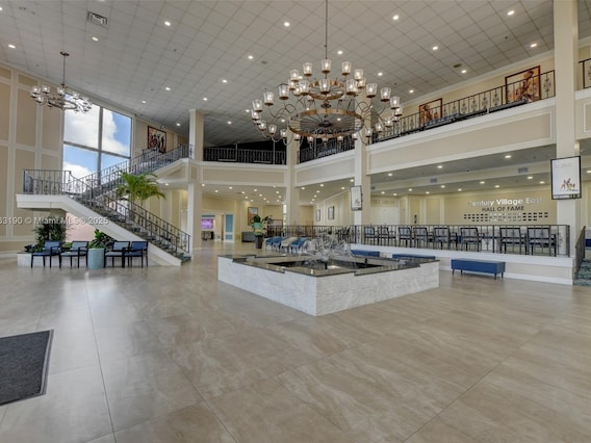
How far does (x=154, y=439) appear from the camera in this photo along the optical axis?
178 cm

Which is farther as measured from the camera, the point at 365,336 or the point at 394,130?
the point at 394,130

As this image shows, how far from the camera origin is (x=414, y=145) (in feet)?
32.8

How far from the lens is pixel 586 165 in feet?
29.1

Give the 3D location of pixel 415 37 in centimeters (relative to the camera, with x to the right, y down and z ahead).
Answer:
(356, -542, 845)

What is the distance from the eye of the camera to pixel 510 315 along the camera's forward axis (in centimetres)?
414

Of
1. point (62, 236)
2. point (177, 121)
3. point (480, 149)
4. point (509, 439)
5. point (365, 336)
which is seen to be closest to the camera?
point (509, 439)

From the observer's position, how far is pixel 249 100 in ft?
43.6

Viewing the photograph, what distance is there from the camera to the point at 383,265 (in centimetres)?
590

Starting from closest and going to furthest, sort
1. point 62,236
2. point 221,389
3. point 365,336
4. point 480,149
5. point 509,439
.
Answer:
point 509,439 → point 221,389 → point 365,336 → point 480,149 → point 62,236

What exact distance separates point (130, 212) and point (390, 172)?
10.1 m

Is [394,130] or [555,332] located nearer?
[555,332]

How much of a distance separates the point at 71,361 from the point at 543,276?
8.96m

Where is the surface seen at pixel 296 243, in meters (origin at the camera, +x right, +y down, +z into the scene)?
(0.05, 0.98, 12.77)

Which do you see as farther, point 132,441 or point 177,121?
point 177,121

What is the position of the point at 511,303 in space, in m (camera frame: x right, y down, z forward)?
(3.70, 1.40, 4.82)

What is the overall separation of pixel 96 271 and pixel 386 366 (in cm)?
853

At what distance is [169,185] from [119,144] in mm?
3035

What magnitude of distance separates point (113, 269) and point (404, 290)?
7990 mm

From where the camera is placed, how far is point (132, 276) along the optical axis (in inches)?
300

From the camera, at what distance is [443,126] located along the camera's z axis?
29.9ft

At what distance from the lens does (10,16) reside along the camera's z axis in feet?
27.6

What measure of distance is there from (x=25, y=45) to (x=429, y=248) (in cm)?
1471
